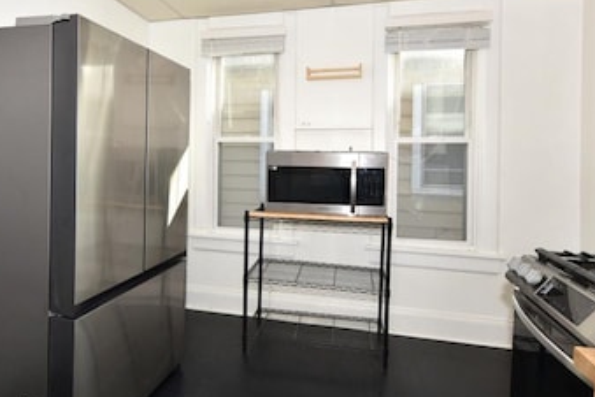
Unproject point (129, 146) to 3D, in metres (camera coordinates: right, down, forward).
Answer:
(-0.82, -0.26, 1.82)

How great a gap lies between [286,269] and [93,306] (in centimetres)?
183

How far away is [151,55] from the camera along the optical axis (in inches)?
76.6

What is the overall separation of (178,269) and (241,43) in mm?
1858

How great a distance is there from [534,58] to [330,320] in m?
2.47

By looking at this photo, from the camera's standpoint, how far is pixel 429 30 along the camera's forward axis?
2883 mm

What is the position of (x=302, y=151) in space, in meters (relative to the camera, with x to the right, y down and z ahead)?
(0.02, -0.37, 2.98)

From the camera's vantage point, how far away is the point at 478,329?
3.10m

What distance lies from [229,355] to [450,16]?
2.83 m

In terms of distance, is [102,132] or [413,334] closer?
[102,132]

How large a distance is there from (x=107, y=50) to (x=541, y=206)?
294 cm

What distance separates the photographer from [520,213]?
299cm

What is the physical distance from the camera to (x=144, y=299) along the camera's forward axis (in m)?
2.06

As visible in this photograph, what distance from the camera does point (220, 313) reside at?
136 inches

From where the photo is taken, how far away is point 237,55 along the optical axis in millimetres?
3199

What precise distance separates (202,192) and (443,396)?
225 cm

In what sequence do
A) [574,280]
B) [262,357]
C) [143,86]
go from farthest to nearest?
[262,357] > [143,86] > [574,280]

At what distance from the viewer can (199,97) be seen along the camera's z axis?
3301 mm

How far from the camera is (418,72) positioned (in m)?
3.10

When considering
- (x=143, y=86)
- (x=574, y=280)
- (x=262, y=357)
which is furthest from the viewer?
(x=262, y=357)

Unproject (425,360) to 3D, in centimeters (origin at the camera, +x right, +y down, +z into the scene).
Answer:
(83, 106, 286)

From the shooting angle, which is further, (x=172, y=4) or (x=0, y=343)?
(x=172, y=4)
